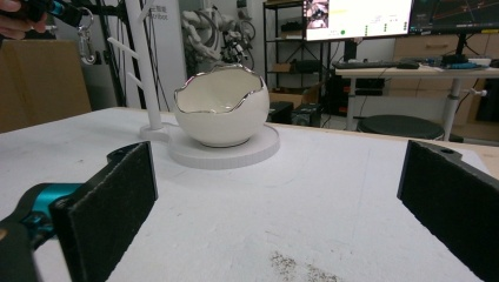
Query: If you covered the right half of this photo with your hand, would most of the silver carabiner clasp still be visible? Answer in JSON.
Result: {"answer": "yes"}
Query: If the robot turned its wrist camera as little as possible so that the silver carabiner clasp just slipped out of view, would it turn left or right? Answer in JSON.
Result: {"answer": "right"}
